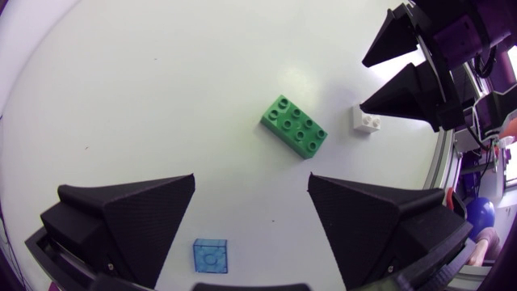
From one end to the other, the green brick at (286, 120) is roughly sixty-one millimetres.
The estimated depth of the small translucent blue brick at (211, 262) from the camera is one hundred thirty-four millimetres.
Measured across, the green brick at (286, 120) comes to thirty-four millimetres.
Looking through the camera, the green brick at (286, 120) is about one hundred seventy-one millimetres away.
